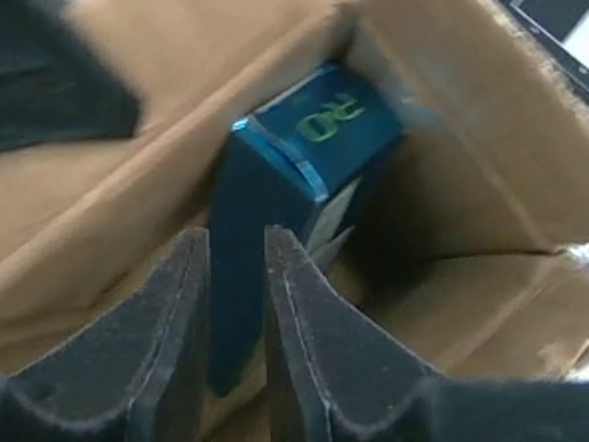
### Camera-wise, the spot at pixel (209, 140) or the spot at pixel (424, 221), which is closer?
The spot at pixel (209, 140) is in front.

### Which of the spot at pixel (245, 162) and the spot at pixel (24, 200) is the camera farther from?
I'd go with the spot at pixel (245, 162).

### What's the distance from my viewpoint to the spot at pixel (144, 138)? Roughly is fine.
About 22 centimetres.

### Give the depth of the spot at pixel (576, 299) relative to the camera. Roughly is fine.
That's 21 centimetres.

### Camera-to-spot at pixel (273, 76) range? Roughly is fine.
I'd say 24 centimetres.

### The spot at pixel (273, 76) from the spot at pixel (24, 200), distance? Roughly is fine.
~8 centimetres

